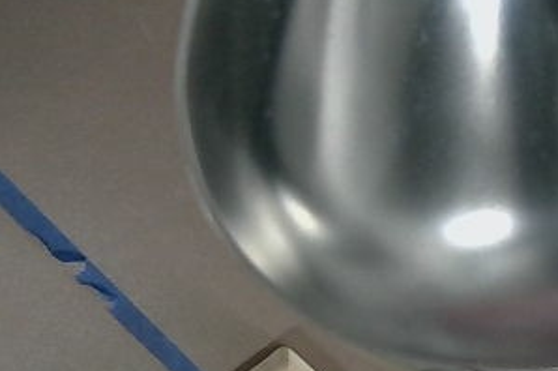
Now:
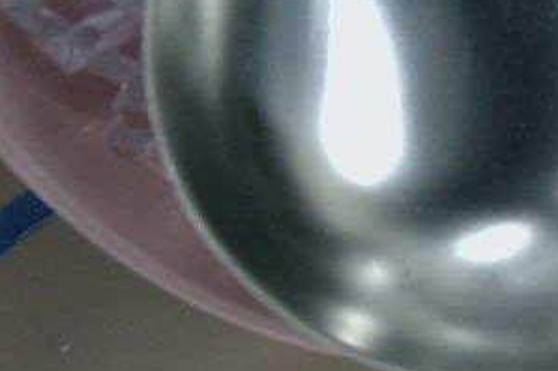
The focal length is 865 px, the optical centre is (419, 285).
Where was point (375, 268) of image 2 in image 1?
moved
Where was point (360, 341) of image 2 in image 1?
moved
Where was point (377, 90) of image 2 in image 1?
out of view
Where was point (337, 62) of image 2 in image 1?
out of view
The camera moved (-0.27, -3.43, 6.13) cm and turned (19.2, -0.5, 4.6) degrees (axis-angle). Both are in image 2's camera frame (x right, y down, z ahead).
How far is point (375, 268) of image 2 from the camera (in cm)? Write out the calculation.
In image 1: it moved, so can't triangulate
Depth by eye ~ 13.1 cm
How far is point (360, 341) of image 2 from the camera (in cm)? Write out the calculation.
In image 1: it moved, so can't triangulate
Depth by eye ~ 12.4 cm
